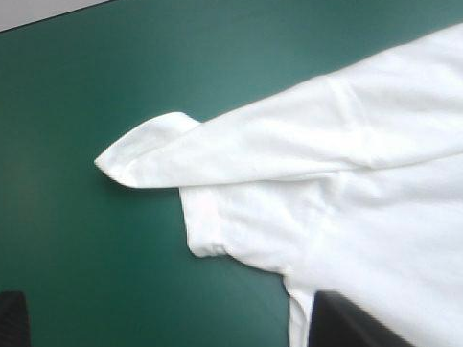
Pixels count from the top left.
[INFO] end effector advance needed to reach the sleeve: 229 mm.
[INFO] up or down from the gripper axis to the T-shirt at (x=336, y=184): Down.
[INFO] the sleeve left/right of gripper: Right.
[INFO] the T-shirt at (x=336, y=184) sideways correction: Right: 114 mm.
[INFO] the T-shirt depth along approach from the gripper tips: 201 mm.
